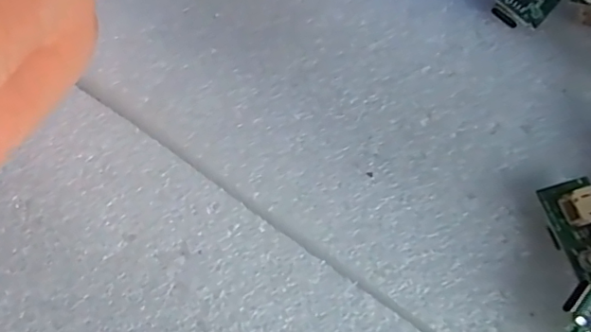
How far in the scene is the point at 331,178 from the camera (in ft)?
0.446

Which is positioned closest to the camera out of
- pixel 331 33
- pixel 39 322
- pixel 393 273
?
pixel 39 322

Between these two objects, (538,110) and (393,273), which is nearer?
(393,273)

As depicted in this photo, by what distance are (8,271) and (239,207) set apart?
54mm

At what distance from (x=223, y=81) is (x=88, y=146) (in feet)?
0.129

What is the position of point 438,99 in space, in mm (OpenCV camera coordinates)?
(37, -17, 152)

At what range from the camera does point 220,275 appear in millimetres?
120

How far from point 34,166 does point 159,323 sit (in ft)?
0.156

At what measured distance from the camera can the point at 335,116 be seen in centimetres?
14.5

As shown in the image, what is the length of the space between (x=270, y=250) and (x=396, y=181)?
0.037 m

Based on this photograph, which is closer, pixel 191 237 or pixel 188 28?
pixel 191 237

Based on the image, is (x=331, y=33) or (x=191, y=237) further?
(x=331, y=33)

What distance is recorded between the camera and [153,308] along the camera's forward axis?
0.374 feet

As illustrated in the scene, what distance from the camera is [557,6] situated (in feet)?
0.559

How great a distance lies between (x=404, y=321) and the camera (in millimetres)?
125

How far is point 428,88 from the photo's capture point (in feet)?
0.502

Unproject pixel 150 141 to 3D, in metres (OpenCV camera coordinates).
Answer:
(-0.035, -0.006, 0.128)

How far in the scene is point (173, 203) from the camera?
4.86 inches

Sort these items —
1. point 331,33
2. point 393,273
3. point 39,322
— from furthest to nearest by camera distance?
point 331,33 > point 393,273 > point 39,322

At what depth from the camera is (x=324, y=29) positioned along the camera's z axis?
0.154m

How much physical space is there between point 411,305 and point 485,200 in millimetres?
34

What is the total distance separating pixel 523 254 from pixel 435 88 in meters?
0.048

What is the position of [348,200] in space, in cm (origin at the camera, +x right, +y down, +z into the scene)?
(1.2, 0.9, 13.5)
